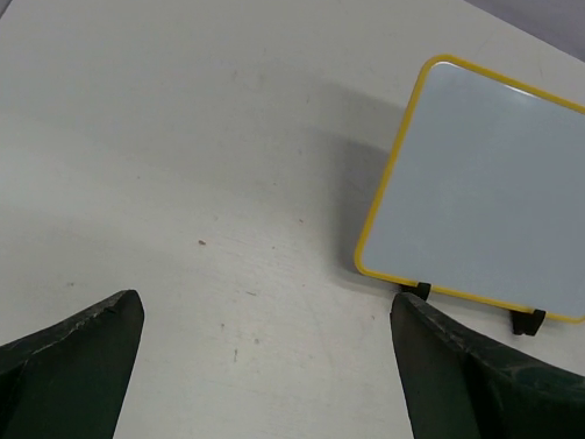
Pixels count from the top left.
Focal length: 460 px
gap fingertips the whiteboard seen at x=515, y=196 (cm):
38.5
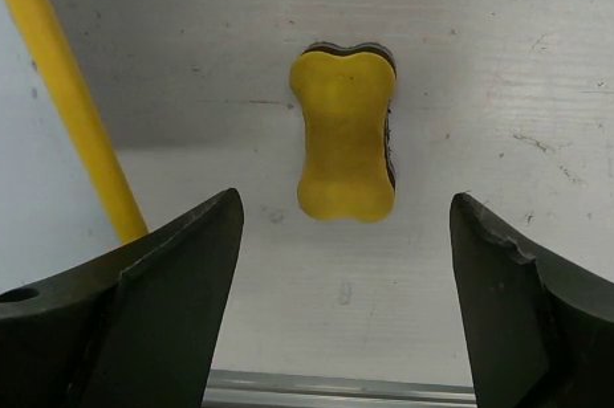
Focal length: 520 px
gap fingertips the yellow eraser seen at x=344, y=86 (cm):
6.0
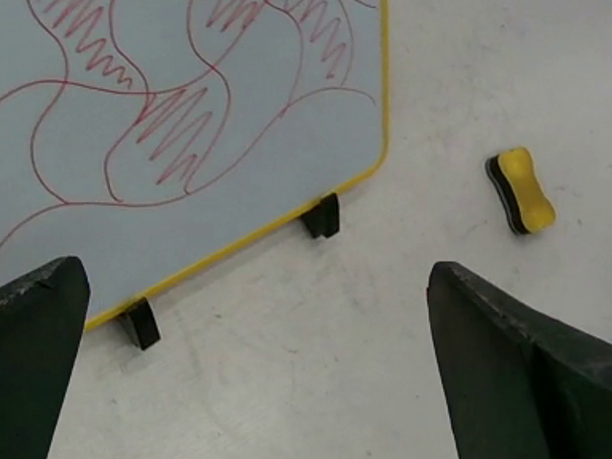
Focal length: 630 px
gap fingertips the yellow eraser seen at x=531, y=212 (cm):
43.0
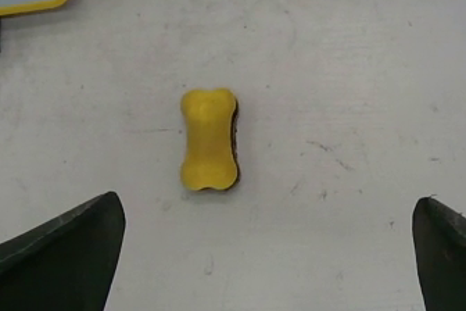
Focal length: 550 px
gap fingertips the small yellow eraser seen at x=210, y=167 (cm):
23.6
